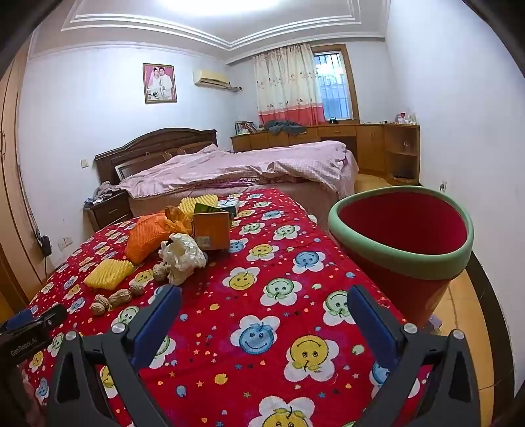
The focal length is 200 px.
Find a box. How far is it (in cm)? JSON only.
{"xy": [210, 226], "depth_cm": 23.1}
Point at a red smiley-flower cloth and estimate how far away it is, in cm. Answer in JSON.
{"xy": [263, 344], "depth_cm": 12.9}
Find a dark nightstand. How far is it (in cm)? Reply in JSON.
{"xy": [114, 209], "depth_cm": 152.5}
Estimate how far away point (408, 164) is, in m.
2.03
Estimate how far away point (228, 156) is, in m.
2.41
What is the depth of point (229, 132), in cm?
353.7
